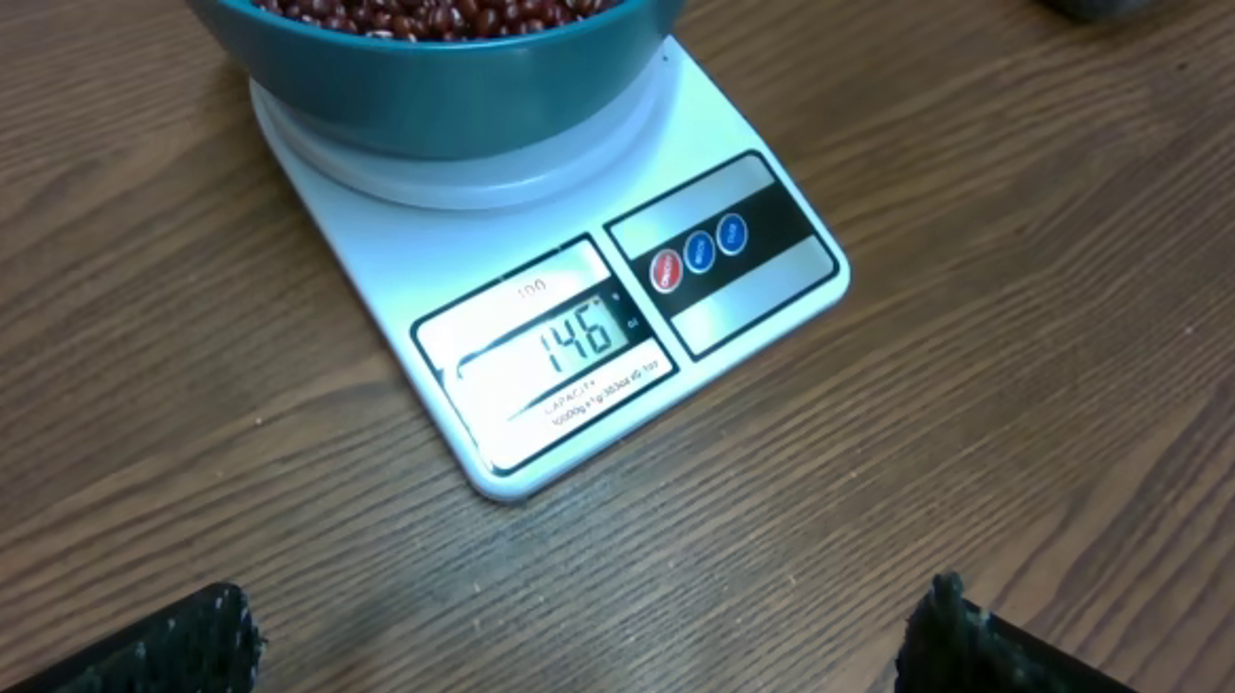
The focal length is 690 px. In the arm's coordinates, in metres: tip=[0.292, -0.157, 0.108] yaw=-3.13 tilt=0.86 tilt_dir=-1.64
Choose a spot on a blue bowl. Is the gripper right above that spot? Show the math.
Blue bowl: pixel (409, 98)
Where the gripper would land: (551, 648)
Error right in the image: about -0.042 m
Error up in the image: about 0.120 m
Image right, in the arm's axes = (cos(yaw), sin(yaw)) = (cos(-3.13), sin(-3.13)) = (-1.000, -0.012)
Image up, in the arm's axes = (-sin(yaw), cos(yaw)) = (0.012, -1.000)
Move = error right * image right + error up * image up = -0.042 * (-1.000, -0.012) + 0.120 * (0.012, -1.000) = (0.043, -0.119) m
New position = tip + move = (0.292, -0.157) + (0.043, -0.119) = (0.335, -0.276) m
Distance to move = sqrt(0.043^2 + (-0.119)^2) = 0.127 m
Lined up (within 0.02 m)? 0.127 >= 0.02, so no
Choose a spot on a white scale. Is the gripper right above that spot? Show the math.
White scale: pixel (578, 271)
Where the gripper would land: (551, 648)
Error right in the image: about 0.004 m
Error up in the image: about 0.115 m
Image right, in the arm's axes = (cos(yaw), sin(yaw)) = (cos(-3.13), sin(-3.13)) = (-1.000, -0.012)
Image up, in the arm's axes = (-sin(yaw), cos(yaw)) = (0.012, -1.000)
Move = error right * image right + error up * image up = 0.004 * (-1.000, -0.012) + 0.115 * (0.012, -1.000) = (-0.003, -0.115) m
New position = tip + move = (0.292, -0.157) + (-0.003, -0.115) = (0.289, -0.272) m
Distance to move = sqrt((-0.003)^2 + (-0.115)^2) = 0.115 m
Lined up (within 0.02 m)? 0.115 >= 0.02, so no
